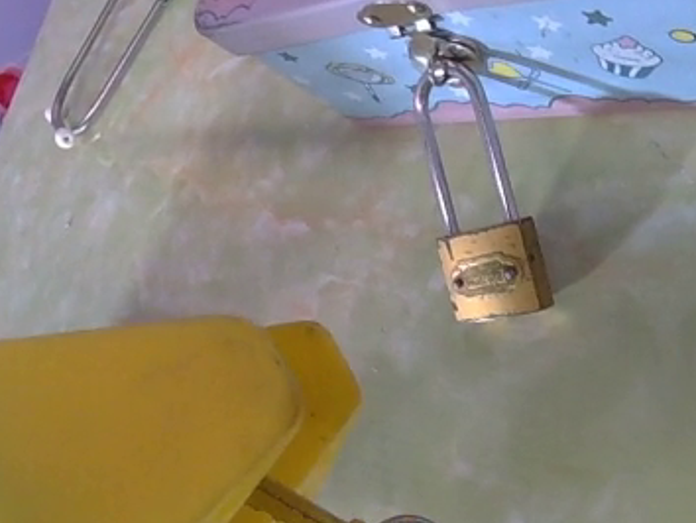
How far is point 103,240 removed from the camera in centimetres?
42.4

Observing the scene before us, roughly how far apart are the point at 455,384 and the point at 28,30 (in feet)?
1.97

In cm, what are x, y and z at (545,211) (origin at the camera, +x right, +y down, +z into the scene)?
(5.9, -1.5, 22.4)

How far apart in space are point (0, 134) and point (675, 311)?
0.55 meters

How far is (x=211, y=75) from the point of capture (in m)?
0.40

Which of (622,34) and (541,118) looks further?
(541,118)

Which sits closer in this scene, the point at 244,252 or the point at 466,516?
the point at 466,516

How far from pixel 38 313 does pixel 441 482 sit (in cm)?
30.8

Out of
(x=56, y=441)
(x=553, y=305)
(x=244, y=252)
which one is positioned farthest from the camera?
(x=244, y=252)

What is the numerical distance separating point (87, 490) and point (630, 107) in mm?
183

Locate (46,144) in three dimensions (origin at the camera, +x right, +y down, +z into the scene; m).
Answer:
(-0.199, -0.077, 0.528)

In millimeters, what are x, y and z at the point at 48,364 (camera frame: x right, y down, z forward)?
(-30, 10, 80)

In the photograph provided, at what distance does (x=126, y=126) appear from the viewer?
448 millimetres

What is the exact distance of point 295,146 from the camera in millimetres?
325

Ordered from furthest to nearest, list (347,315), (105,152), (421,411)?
(105,152)
(347,315)
(421,411)

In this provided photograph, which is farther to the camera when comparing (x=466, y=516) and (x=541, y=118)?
(x=541, y=118)

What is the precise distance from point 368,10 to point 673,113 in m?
0.09

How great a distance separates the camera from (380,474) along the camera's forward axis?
23.7 cm

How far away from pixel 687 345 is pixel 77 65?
442 mm

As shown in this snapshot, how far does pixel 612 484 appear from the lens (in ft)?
0.60

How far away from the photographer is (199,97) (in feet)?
1.31

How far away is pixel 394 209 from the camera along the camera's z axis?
0.889 ft

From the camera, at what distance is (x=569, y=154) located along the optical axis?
22.5 cm
